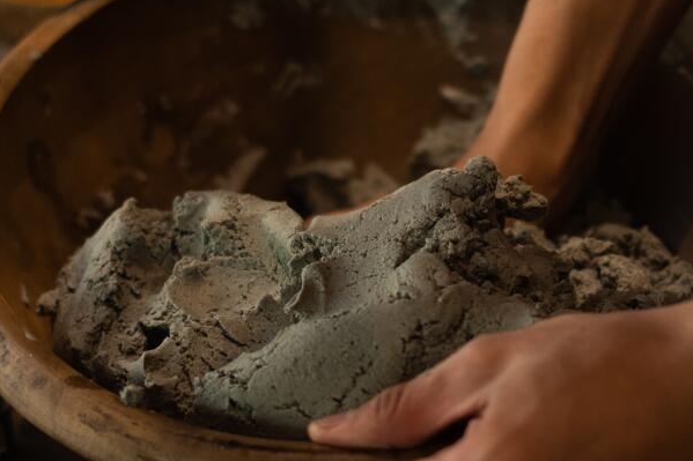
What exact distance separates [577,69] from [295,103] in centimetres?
29

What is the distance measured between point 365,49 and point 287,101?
8 centimetres

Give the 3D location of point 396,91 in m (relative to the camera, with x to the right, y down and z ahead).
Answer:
(0.05, -0.13, 1.07)

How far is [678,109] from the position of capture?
944 millimetres

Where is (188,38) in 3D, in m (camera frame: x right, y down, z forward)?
(-0.13, -0.16, 0.99)

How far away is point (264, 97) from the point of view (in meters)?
1.05

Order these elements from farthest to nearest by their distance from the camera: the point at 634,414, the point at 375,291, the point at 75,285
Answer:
the point at 75,285
the point at 375,291
the point at 634,414

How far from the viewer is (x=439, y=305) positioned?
25.5 inches

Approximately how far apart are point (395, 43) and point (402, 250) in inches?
16.2

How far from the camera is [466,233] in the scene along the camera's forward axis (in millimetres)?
682

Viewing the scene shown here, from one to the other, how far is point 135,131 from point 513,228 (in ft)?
1.12

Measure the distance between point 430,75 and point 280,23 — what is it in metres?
0.14

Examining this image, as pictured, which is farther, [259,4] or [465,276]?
[259,4]

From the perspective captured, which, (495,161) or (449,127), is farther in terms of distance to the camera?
(449,127)

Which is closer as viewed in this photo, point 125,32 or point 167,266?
point 167,266

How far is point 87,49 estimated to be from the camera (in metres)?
0.92

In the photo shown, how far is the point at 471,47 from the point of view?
41.3 inches

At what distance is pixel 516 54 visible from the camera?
34.8 inches

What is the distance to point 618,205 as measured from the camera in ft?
3.14

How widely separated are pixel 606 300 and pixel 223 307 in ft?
0.77

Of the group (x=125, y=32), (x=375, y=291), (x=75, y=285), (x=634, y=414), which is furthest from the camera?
(x=125, y=32)

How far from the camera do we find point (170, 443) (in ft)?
2.03

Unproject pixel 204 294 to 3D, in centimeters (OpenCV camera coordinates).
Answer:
(-9, 4, 75)
